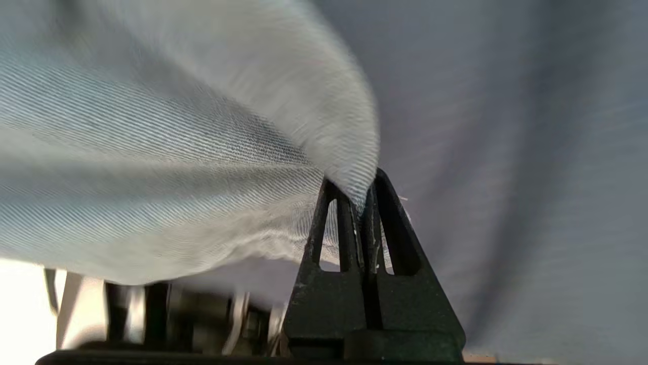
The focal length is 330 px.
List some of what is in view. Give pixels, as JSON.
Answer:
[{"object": "denim", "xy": [177, 151]}, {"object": "sheet", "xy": [505, 151]}]

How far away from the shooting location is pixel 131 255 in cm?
17.1

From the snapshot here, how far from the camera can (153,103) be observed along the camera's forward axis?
0.138 metres
